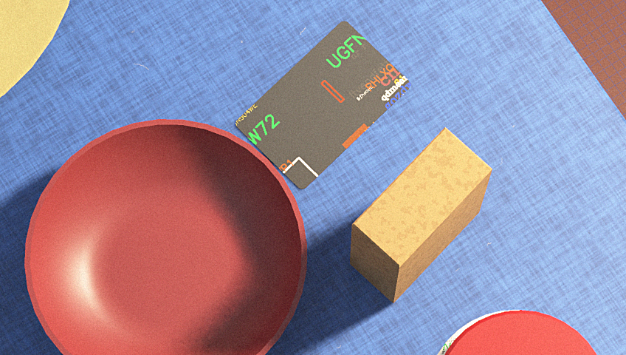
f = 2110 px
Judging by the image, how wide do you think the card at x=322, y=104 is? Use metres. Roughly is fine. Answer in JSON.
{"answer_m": 0.05}
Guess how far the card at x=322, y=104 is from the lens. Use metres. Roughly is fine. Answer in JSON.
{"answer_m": 1.16}
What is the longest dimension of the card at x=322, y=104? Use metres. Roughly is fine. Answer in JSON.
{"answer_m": 0.09}
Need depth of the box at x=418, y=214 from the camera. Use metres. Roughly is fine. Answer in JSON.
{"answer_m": 1.05}
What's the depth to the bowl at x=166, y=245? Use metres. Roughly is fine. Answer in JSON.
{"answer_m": 1.14}
